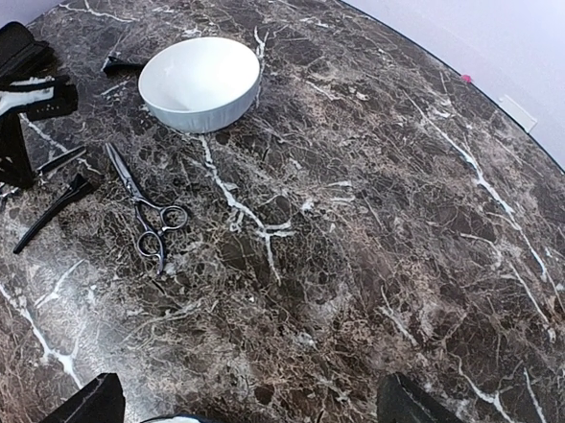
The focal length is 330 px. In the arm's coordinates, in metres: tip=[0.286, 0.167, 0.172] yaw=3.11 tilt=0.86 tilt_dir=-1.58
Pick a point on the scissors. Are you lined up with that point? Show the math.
Scissors: pixel (174, 216)
Spot straight below the gripper: (257, 377)
Error right in the image ≈ -0.077 m
Error up in the image ≈ 0.143 m
Image right, in the arm's axes = (cos(yaw), sin(yaw)) = (cos(3.11), sin(3.11)) = (-1.000, 0.032)
Image up, in the arm's axes = (-sin(yaw), cos(yaw)) = (-0.032, -1.000)
Move = error right × image right + error up × image up = -0.077 × (-1.000, 0.032) + 0.143 × (-0.032, -1.000) = (0.072, -0.145) m
Goal = tip + move = (0.286, 0.167) + (0.072, -0.145) = (0.358, 0.022) m
Distance to move = √(0.072² + (-0.145)²) = 0.162 m
Lined up (within 0.02 m)? 0.162 ≥ 0.02, so no
